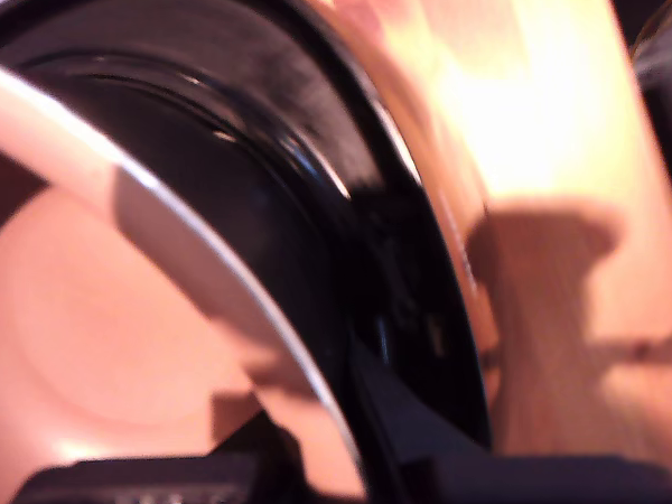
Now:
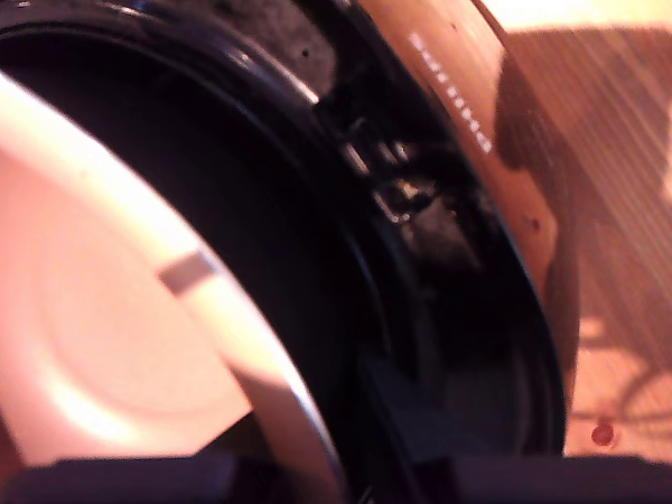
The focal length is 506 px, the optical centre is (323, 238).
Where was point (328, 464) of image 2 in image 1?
moved
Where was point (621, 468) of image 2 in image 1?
on the gripper
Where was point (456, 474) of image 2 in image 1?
on the gripper
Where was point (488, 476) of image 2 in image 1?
on the gripper
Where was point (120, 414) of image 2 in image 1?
[66, 409]
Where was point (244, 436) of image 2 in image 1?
on the gripper
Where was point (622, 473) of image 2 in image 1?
on the gripper
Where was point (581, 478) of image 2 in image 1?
on the gripper
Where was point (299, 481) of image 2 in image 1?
on the gripper
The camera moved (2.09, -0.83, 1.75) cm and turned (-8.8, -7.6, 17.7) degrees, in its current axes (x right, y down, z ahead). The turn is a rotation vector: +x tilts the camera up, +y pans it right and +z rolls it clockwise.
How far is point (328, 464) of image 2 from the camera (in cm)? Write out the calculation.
Match in image 1: it moved, so can't triangulate
Depth ≈ 8.3 cm
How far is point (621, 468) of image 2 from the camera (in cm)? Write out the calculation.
Match in image 1: it moves with the camera, so can't triangulate
Depth ≈ 5.4 cm
